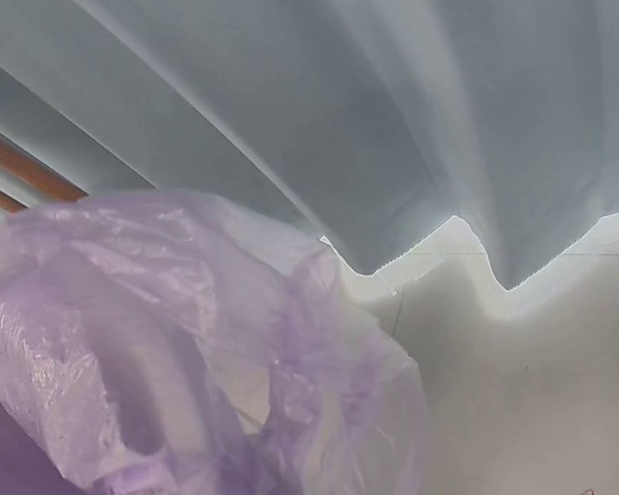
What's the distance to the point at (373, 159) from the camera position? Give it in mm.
424 mm
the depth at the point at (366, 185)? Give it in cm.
44.3 cm
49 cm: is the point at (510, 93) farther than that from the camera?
no
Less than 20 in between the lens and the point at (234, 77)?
yes
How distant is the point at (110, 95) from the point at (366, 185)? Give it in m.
0.315 m
